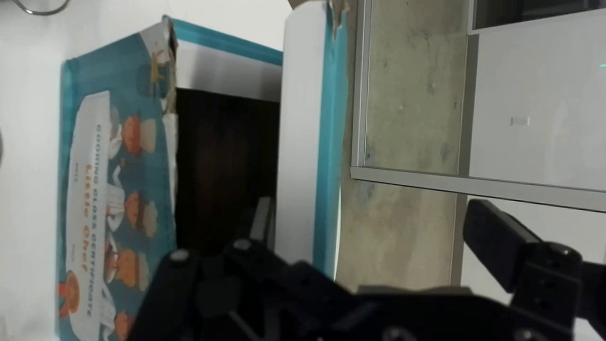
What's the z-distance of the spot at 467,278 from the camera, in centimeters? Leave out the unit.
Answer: 302.7
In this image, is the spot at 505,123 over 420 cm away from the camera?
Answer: Nope.
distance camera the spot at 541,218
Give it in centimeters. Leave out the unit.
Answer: 264.3
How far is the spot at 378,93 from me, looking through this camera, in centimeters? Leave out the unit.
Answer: 200.3
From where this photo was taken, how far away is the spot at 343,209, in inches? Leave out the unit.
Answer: 73.0
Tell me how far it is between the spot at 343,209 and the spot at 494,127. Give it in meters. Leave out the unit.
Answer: 1.727
